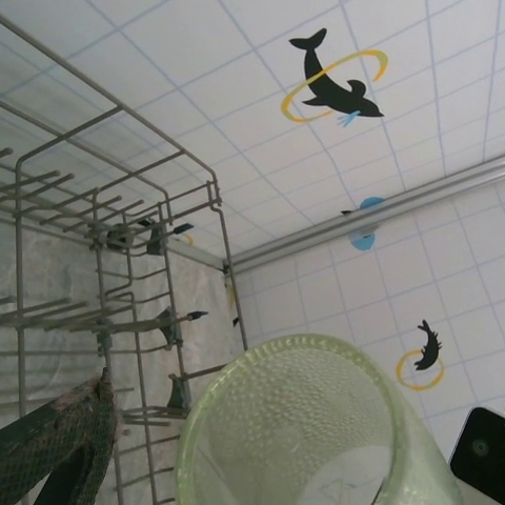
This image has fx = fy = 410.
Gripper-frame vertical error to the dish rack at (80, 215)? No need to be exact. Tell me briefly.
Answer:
Go 4 inches down.
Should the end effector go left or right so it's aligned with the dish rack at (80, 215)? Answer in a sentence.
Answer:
To reach the dish rack, the hand has to go left.
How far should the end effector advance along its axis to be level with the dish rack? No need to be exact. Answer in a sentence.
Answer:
The forward distance from the fingertips along the tool axis to the dish rack is 14 inches.
